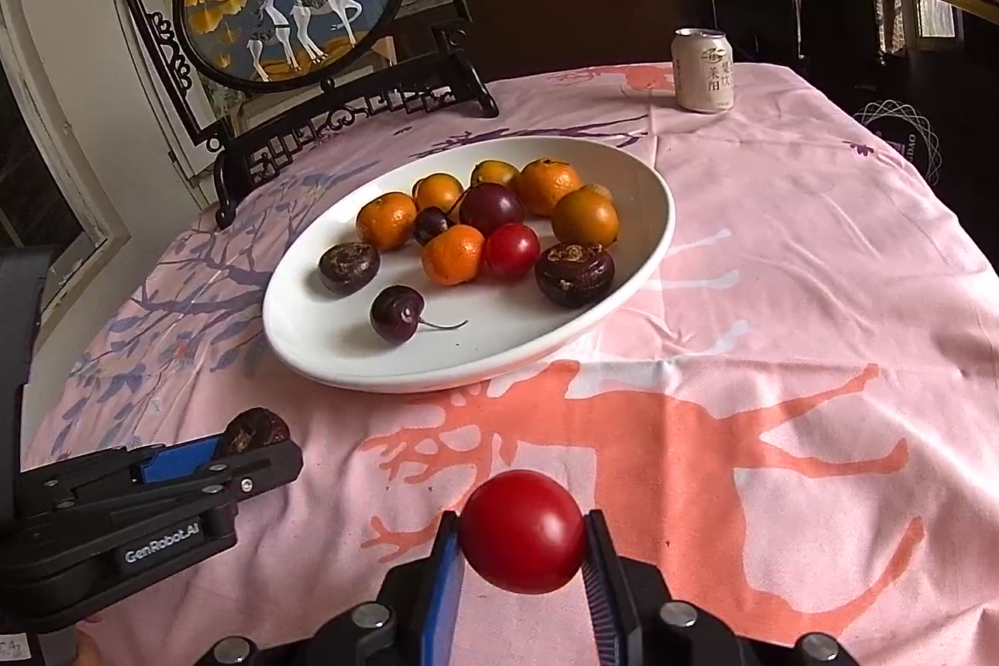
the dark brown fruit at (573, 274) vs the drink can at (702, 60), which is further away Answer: drink can
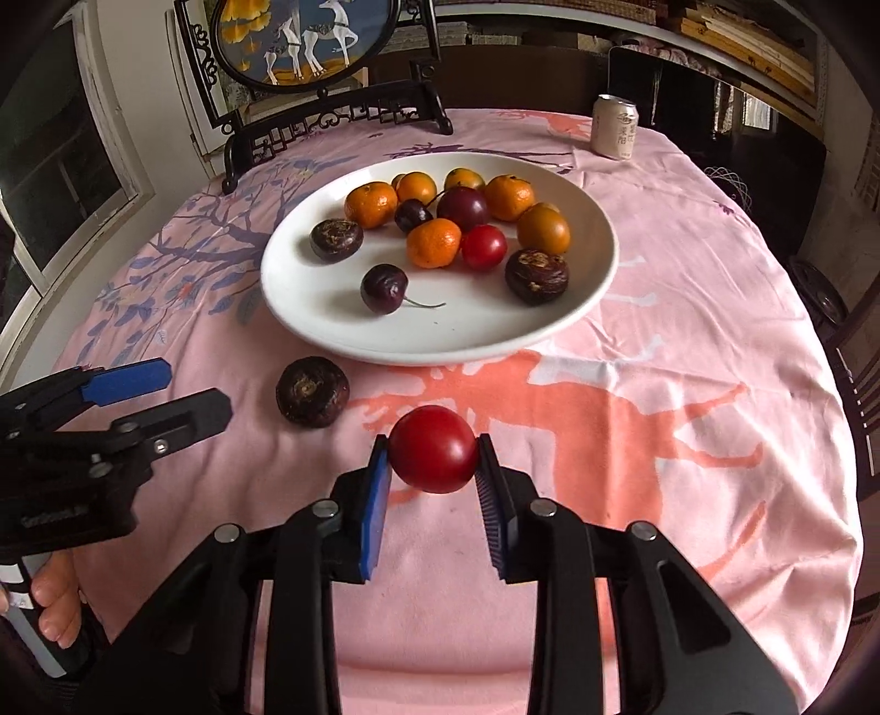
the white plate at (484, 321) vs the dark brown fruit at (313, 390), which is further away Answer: white plate
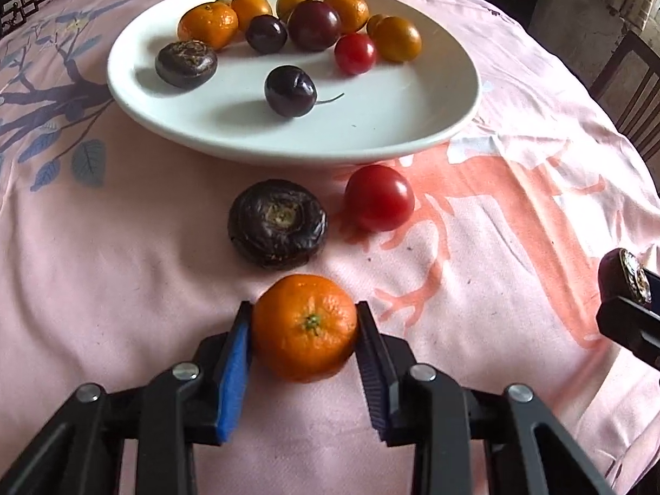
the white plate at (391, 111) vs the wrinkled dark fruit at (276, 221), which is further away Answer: white plate
